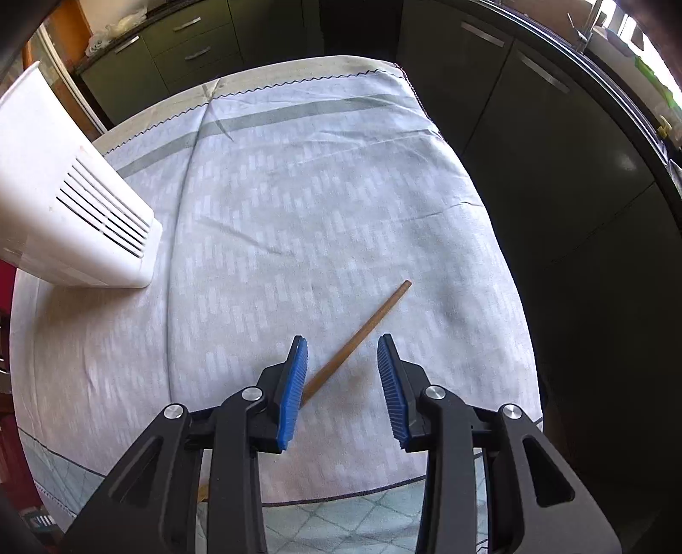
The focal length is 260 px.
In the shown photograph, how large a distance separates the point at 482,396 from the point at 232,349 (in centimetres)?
14.5

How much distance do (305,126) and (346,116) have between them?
1.42 inches

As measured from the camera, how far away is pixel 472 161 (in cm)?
65.7

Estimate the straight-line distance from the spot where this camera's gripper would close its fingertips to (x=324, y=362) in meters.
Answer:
0.01

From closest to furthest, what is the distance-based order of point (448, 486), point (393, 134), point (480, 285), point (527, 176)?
point (448, 486) < point (480, 285) < point (393, 134) < point (527, 176)

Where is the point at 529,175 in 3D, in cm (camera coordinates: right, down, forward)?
(47.0, -26.0, 48.2)

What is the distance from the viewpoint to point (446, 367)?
131mm

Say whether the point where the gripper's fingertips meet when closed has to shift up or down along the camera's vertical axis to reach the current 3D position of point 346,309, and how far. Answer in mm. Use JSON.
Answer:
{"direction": "up", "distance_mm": 21}

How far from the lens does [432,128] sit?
18.4cm

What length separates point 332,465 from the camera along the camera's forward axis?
0.12m

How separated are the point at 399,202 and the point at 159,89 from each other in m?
1.62

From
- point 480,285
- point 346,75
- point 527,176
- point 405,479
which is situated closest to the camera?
point 405,479

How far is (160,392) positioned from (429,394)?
0.15 metres

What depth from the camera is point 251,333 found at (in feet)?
0.45

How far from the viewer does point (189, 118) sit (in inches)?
7.85

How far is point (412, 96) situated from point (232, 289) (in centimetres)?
23.6

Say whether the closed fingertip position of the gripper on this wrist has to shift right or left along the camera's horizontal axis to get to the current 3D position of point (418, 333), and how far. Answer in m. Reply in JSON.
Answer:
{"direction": "right", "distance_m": 0.042}

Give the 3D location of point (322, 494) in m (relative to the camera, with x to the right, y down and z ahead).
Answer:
(-0.009, 0.118, 0.109)

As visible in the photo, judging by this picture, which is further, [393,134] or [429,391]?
[393,134]

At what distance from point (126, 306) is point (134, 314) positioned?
0.01 metres

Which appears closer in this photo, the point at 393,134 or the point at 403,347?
the point at 403,347

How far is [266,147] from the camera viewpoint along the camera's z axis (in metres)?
0.18

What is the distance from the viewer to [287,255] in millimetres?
151

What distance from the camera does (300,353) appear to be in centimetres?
10.7

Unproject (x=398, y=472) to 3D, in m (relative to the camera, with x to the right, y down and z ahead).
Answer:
(0.033, 0.105, 0.113)

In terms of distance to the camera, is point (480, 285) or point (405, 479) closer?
point (405, 479)

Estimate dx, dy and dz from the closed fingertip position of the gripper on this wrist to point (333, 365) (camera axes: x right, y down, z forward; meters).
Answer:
(-0.004, 0.007, 0.004)
